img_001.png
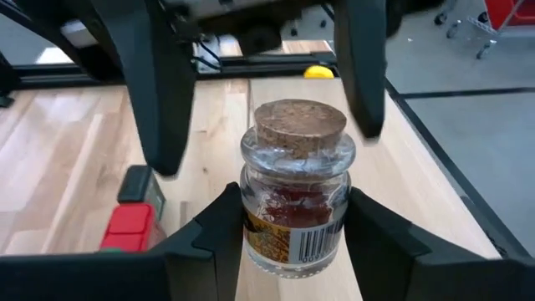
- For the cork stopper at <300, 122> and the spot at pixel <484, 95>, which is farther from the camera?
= spot at pixel <484, 95>
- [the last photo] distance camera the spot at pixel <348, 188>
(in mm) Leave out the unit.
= 92
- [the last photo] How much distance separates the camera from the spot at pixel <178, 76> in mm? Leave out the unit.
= 107
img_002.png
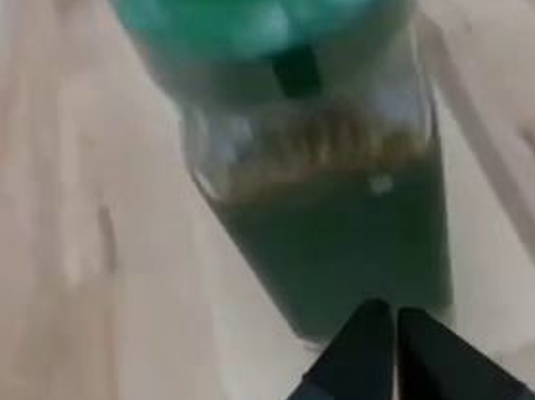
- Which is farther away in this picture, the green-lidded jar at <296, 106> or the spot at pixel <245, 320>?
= spot at pixel <245, 320>
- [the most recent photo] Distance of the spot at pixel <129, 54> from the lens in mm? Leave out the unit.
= 260
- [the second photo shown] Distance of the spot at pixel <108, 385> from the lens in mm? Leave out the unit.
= 179
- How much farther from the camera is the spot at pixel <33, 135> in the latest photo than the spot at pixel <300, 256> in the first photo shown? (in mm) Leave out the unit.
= 159
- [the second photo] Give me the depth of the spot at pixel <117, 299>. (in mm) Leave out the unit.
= 195
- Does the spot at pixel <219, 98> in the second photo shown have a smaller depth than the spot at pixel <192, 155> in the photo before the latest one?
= yes
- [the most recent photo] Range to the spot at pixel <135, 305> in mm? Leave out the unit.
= 192
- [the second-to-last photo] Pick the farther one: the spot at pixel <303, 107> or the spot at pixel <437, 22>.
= spot at pixel <437, 22>
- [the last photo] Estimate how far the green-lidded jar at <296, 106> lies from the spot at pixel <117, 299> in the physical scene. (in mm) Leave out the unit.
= 123
